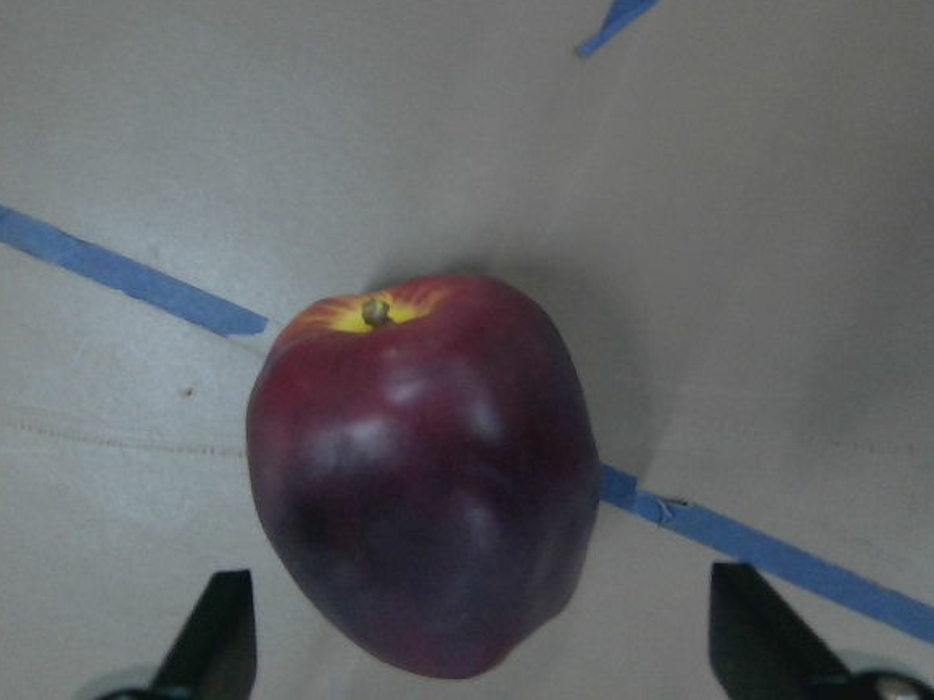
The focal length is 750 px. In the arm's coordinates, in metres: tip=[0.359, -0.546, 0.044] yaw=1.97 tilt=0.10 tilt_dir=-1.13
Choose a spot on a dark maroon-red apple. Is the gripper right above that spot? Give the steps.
Dark maroon-red apple: at (429, 469)
Going straight down, the gripper lands at: (477, 585)
Gap right in the picture ≈ -0.007 m
Gap up in the picture ≈ 0.031 m
Picture right, in the arm's axes = (cos(yaw), sin(yaw)) = (cos(1.97), sin(1.97)) = (-0.389, 0.921)
Picture up, in the arm's axes = (-sin(yaw), cos(yaw)) = (-0.921, -0.389)
Move = gap right · picture right + gap up · picture up = -0.007 · (-0.389, 0.921) + 0.031 · (-0.921, -0.389) = (-0.026, -0.019) m
New position = tip + move = (0.359, -0.546) + (-0.026, -0.019) = (0.333, -0.565) m
Length of the move = √((-0.026)² + (-0.019)²) = 0.032 m
Lined up (within 0.02 m)? 0.032 ≥ 0.02, so no
